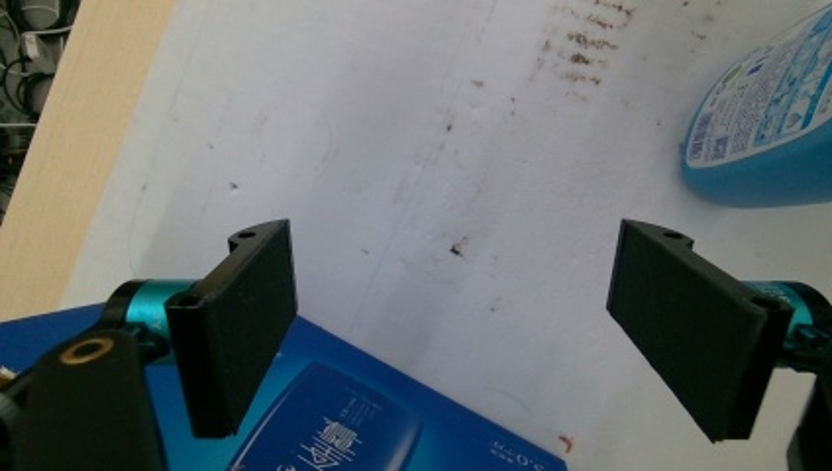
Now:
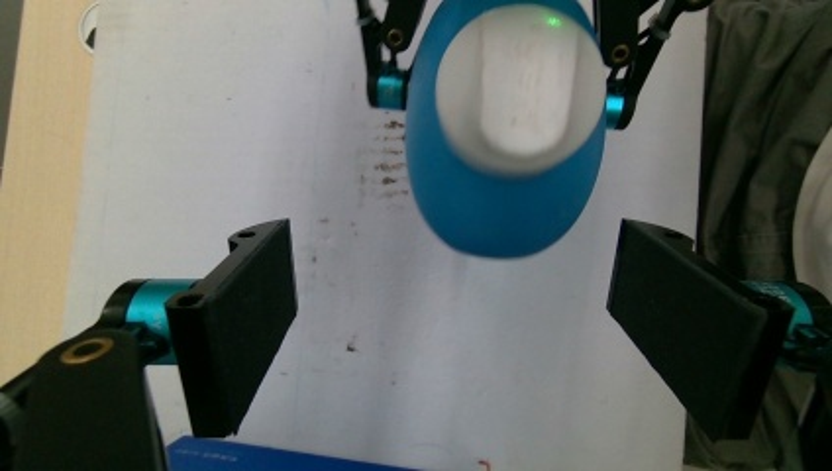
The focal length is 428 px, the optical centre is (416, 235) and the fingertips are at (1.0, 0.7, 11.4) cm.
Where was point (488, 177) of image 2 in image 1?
out of view
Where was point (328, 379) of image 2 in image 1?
[416, 277]
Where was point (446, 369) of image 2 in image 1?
[563, 317]
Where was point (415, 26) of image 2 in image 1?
out of view
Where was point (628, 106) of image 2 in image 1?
out of view
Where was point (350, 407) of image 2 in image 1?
[430, 318]
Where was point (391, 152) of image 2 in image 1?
[597, 22]
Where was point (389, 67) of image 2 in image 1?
out of view
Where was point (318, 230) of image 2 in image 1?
[467, 94]
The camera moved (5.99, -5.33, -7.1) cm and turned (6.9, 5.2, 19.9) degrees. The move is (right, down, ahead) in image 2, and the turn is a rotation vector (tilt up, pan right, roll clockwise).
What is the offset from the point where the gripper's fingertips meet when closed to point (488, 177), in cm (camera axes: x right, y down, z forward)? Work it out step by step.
Match in image 1: out of view, so can't triangulate
Depth by eye ≈ 9.1 cm
Right of the camera = (x - centre x) * depth / focal length = (488 - 416) * 9.1 / 428 = 1.5 cm
Down from the camera = (y - centre y) * depth / focal length = (177 - 235) * 9.1 / 428 = -1.2 cm
From the fingertips = (right, down, depth) - fingertips = (1.5, -1.2, 9.1) - (1.0, 0.7, 11.4) = (0.5, -1.9, -2.3) cm
If I closed now, would that point be between the fingertips? no
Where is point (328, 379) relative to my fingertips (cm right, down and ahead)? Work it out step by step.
Match in image 1: (416, 277)
Lens distortion: small
Without the rotation = (416, 277) rotated by (-6.9, -5.2, -19.9) degrees = (401, 333)
Disparity in x = 401 - 328 = 73 px
Pixels from centre = 401 - 416 = -15 px
Depth = (focal length * move right - pixels from centre * move ahead) / disparity = (428 * 5.99 - (-15) * (-7.1)) / 73 = (2563.72 - 106.5) / 73 = 2457.22 / 73 = 33.7 cm
Right of the camera = (x - centre x) * depth / focal length = (328 - 416) * 33.7 / 428 = -6.9 cm
Down from the camera = (y - centre y) * depth / focal length = (379 - 235) * 33.7 / 428 = 11.3 cm
From the fingertips = (right, down, depth) - fingertips = (-6.9, 11.3, 33.7) - (1.0, 0.7, 11.4) = (-7.9, 10.6, 22.3) cm
If I closed now, would that point be between the fingertips? no
